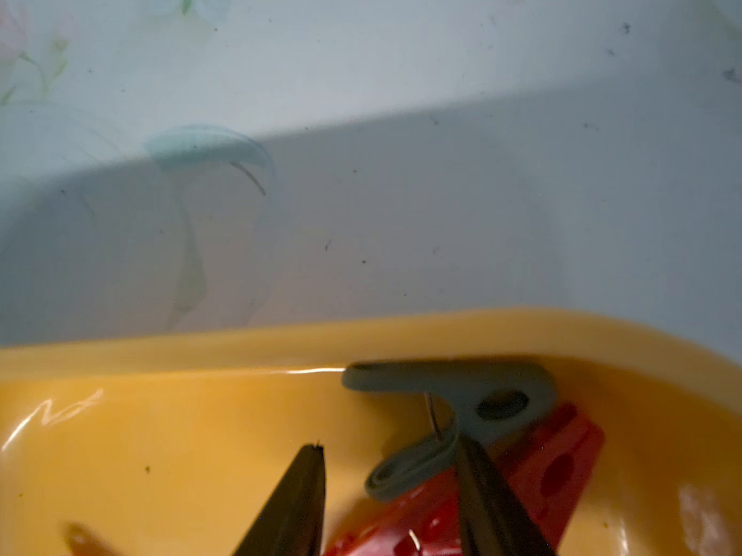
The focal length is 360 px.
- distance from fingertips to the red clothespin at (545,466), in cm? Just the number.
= 4.2
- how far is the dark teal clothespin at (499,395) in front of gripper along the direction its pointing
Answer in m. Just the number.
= 0.010
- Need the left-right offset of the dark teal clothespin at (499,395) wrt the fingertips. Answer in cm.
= right by 3.2
